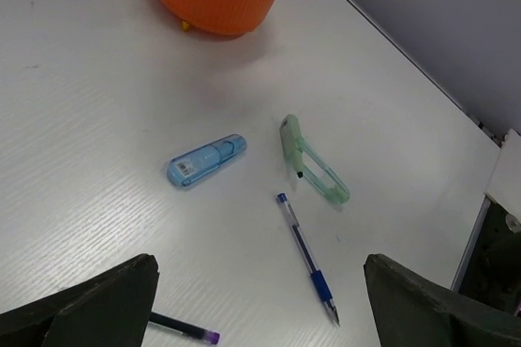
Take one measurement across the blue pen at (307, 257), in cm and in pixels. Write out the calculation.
Actual span ≈ 13.7 cm
Edge pixels: (279, 194), (338, 324)
Span in pixels = √((338 - 279)² + (324 - 194)²) = 143 px
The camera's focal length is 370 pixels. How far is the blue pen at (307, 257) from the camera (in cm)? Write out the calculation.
Distance = focal length · actual span / span in pixels = 370 · 13.7 / 143 = 35.4 cm
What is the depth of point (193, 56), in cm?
39.9
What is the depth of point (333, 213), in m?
0.39
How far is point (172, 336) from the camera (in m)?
0.28
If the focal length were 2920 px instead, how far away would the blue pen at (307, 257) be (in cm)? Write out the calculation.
Distance = focal length · actual span / span in pixels = 2920 · 13.7 / 143 = 279.7 cm
